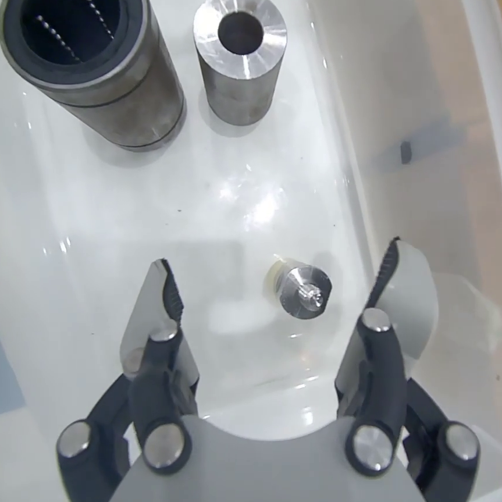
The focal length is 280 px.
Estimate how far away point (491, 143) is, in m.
0.080
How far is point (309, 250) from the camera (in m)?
0.174
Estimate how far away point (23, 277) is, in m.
0.154
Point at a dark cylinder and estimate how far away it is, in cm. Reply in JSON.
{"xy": [79, 32], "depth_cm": 10.9}
